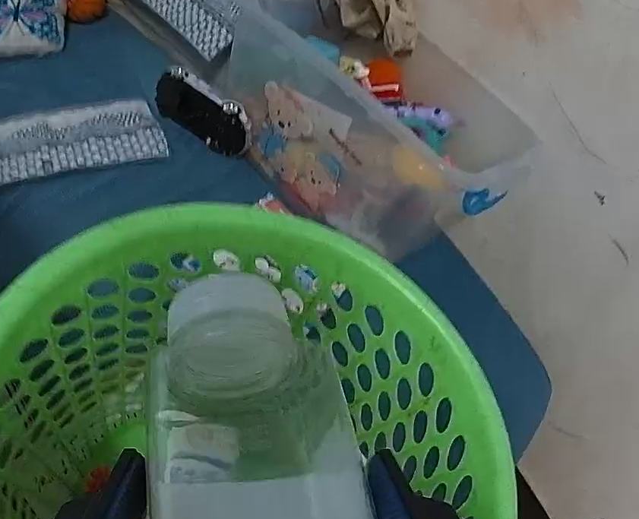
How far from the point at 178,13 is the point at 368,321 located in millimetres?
759

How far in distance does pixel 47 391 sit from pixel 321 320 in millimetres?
165

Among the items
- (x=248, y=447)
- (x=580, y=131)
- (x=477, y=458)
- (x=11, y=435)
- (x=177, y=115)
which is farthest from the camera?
(x=177, y=115)

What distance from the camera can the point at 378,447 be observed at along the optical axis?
291mm

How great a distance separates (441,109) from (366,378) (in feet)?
1.787

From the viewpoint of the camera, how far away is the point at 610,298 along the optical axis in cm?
66.6

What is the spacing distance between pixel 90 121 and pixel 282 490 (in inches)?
28.43

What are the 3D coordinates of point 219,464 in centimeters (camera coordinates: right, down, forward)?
(-2.2, 4.6, 9.6)

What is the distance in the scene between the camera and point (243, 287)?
0.139 metres

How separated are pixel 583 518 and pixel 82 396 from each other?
1016mm

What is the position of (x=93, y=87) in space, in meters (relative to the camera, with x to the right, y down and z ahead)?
(-0.383, -0.324, 0.726)

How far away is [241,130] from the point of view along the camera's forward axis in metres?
0.677

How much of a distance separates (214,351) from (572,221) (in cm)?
71.7

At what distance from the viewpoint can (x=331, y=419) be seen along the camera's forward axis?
11.1 centimetres

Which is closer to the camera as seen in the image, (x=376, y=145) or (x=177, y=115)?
(x=376, y=145)

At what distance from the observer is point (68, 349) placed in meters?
0.207

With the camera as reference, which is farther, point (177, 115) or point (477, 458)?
point (177, 115)

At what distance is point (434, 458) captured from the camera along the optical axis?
0.833 feet

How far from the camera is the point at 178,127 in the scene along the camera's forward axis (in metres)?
0.714

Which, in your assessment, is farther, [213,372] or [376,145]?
[376,145]

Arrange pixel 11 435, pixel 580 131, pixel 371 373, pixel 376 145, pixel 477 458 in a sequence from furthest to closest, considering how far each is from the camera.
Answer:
pixel 580 131 > pixel 376 145 > pixel 371 373 > pixel 477 458 > pixel 11 435

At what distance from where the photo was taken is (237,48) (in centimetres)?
64.4

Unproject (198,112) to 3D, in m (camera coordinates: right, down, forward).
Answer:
(-0.180, -0.235, 0.691)
